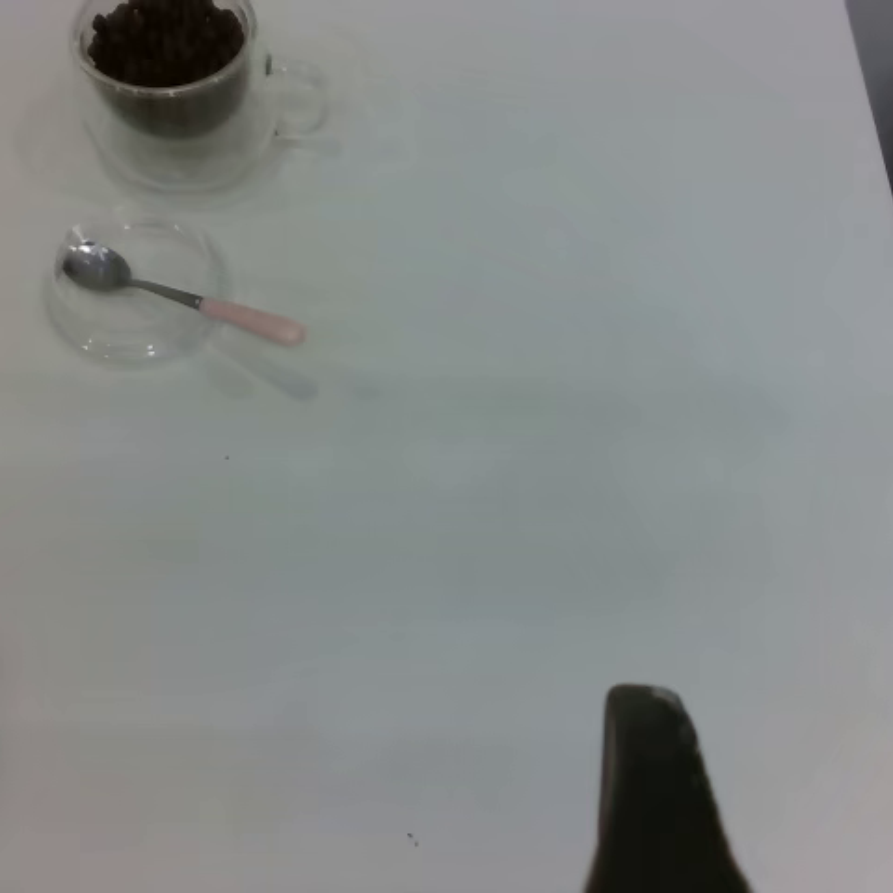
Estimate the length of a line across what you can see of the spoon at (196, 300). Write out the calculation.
Real size ≈ 12.5 cm
Opposite edges: (66, 257), (304, 337)
Apparent size = √((304 − 66)² + (337 − 257)²) = 251 px
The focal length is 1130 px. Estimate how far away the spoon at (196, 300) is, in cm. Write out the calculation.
Distance = focal length × real size ÷ apparent size = 1130 × 12.5 ÷ 251 = 56.3 cm
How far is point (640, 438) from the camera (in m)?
0.53
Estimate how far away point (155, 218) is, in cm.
57.9
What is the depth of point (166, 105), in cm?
54.7
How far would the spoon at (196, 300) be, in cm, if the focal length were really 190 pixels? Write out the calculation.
Distance = focal length × real size ÷ apparent size = 190 × 12.5 ÷ 251 = 9.5 cm
